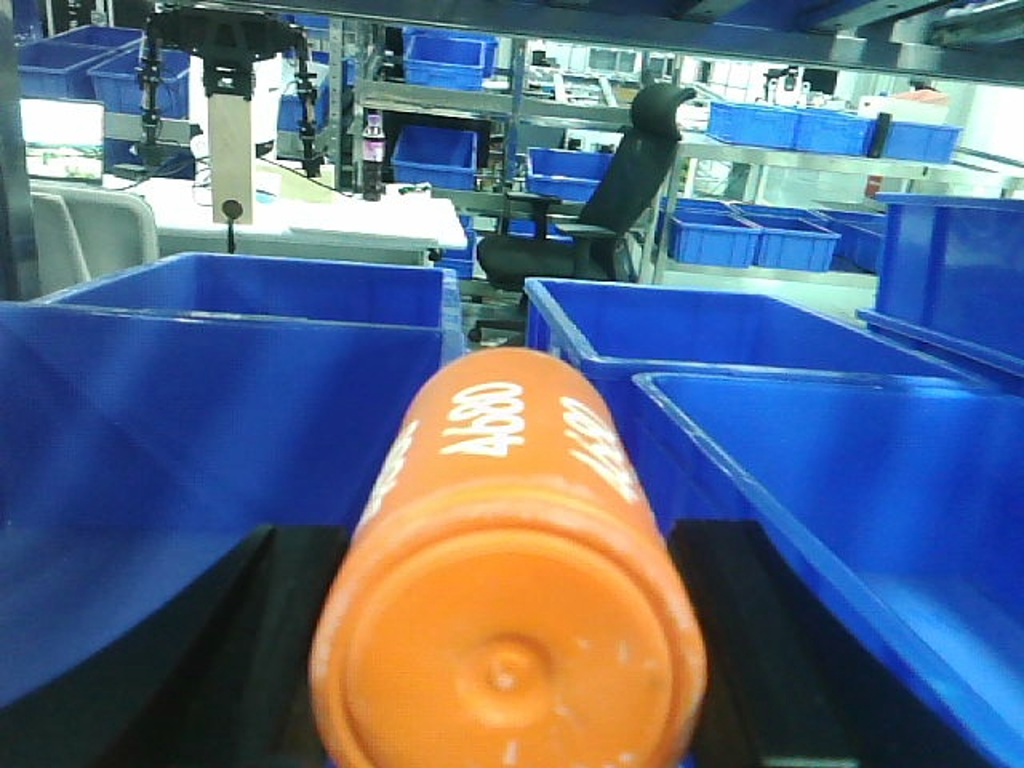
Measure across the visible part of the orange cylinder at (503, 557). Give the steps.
True span ≈ 4.0 cm
Endpoints: (344, 557), (671, 557)
Apparent span = 671 - 344 = 327 px
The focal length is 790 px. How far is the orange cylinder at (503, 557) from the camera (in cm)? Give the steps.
Depth = focal length × true span / apparent span = 790 × 4.0 / 327 = 9.7 cm
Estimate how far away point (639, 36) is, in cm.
88.3
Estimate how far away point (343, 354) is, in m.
0.585
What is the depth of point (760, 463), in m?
0.595
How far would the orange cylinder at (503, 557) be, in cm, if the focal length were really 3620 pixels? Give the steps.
Depth = focal length × true span / apparent span = 3620 × 4.0 / 327 = 44.3 cm
